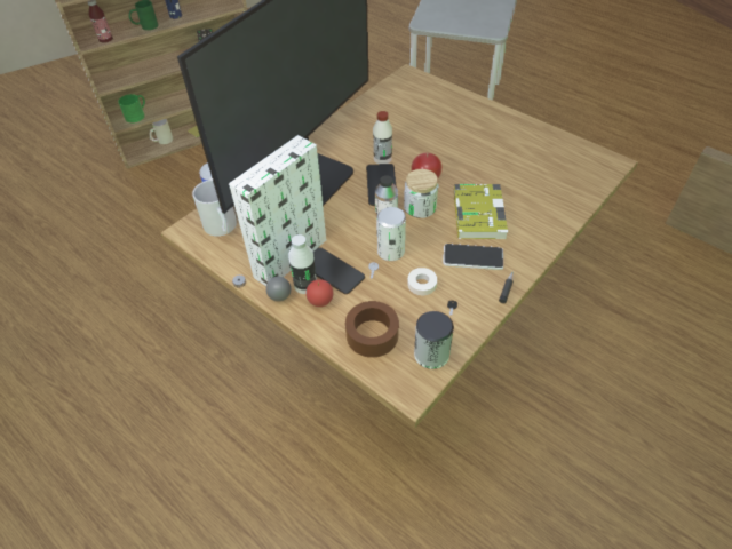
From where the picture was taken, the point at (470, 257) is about one hundred forty-one centimetres away.
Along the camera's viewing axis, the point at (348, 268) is one hundred forty centimetres out.
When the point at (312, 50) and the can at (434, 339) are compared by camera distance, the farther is the point at (312, 50).
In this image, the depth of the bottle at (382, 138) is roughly one hundred fifty-nine centimetres.
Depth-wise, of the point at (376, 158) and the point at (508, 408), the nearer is the point at (376, 158).
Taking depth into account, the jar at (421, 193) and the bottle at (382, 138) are twenty-three centimetres apart.
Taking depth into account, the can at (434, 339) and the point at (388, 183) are forty-five centimetres apart.
